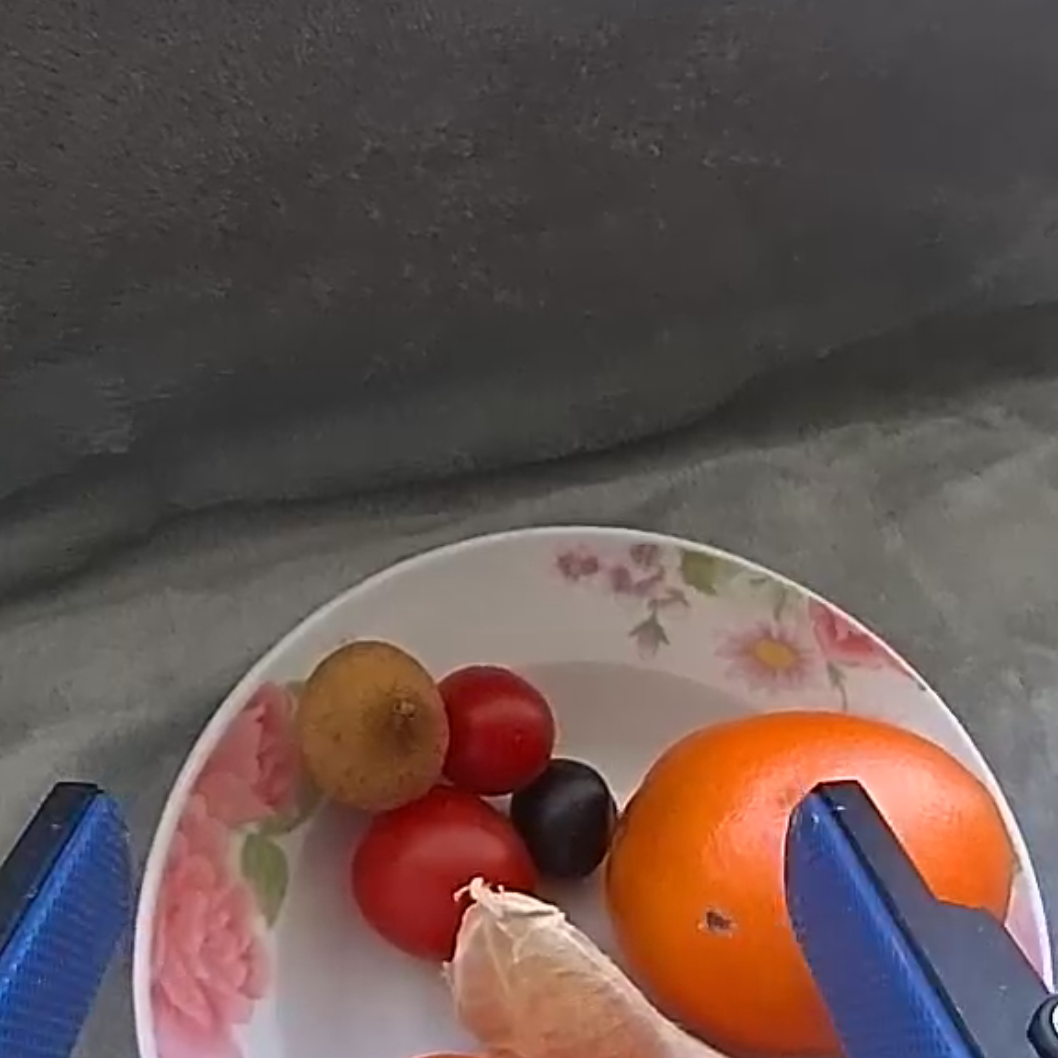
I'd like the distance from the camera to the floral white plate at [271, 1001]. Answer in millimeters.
Roughly 182 millimeters.
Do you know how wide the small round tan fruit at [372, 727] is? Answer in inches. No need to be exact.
My estimate is 1 inch.
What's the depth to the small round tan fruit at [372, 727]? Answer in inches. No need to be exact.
It's about 7 inches away.
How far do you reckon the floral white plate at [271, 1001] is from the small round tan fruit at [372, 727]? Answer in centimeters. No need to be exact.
About 5 centimeters apart.
